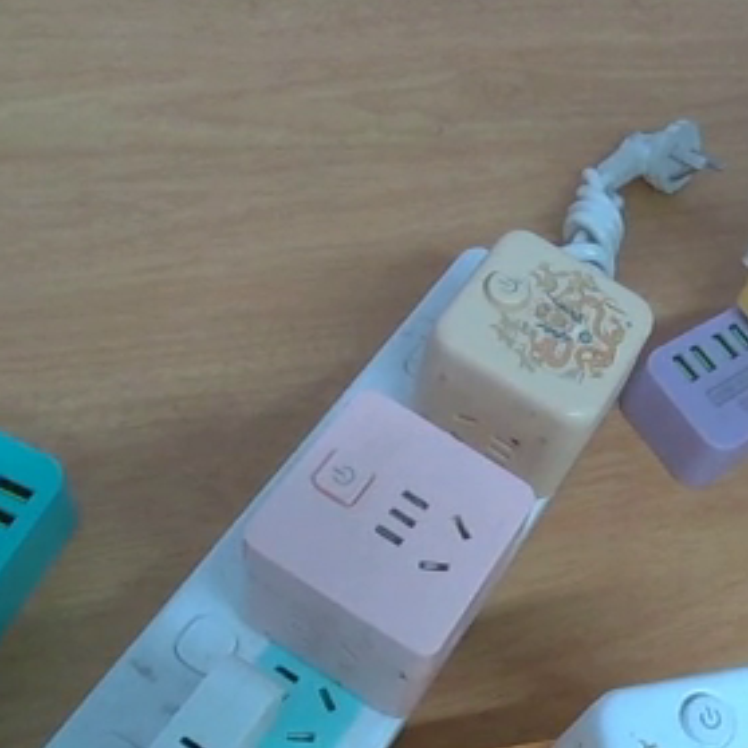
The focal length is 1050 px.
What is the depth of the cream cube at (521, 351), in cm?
31.0
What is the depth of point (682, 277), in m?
0.459
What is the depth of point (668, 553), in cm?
39.0
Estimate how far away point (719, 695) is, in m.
0.268
